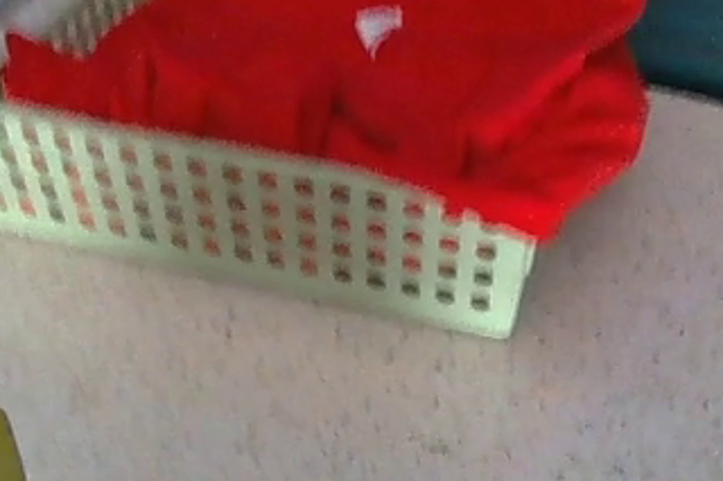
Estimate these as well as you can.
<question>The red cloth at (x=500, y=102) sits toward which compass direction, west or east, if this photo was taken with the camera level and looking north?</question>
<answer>east</answer>
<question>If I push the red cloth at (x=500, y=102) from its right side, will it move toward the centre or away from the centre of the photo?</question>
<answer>toward the centre</answer>
